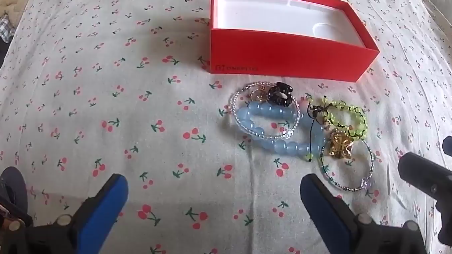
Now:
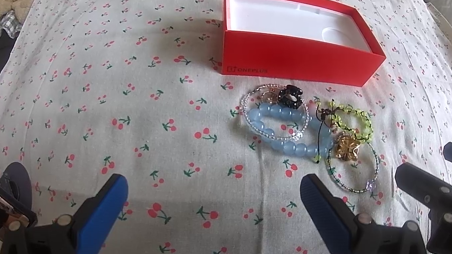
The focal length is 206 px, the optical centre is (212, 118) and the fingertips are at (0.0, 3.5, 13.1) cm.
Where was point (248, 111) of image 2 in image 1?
[237, 110]
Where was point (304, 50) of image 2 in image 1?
[295, 46]
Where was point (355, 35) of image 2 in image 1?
[347, 30]
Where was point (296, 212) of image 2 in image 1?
[288, 213]
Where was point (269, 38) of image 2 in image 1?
[259, 35]
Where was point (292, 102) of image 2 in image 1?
[282, 100]
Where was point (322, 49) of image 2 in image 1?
[314, 45]
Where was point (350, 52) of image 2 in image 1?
[343, 47]
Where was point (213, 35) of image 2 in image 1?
[202, 34]
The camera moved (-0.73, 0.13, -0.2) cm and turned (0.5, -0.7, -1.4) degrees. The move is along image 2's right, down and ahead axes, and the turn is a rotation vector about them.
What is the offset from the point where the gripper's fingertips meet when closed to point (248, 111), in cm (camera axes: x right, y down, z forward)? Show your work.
In image 1: (237, 110)
Lens distortion: small
With the camera's turn undone = (237, 110) rotated by (-0.5, 0.7, 1.4) degrees = (240, 112)
Shift in x = 240 − 248 = -8 px, too small to triangulate
Estimated depth ≈ 18.2 cm
Right of the camera = (x − centre x) × depth ÷ focal length = (248 − 212) × 18.2 ÷ 206 = 3.2 cm
Down from the camera = (y − centre y) × depth ÷ focal length = (111 − 118) × 18.2 ÷ 206 = -0.6 cm
Offset = (right, down, depth) − fingertips = (3.2, -0.6, 18.2) − (0.0, 3.5, 13.1) = (3.2, -4.1, 5.1) cm
Between the fingers? no
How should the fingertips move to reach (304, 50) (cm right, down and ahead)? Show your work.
In image 1: (295, 46)
Lens distortion: too large to triangulate
Estimated depth ≈ 16.4 cm
Right of the camera ≈ 8.3 cm
Down from the camera ≈ -6.1 cm
Offset = (right, down, depth) − fingertips = (8.3, -6.1, 16.4) − (0.0, 3.5, 13.1) = (8.3, -9.6, 3.3) cm
Between the fingers? no
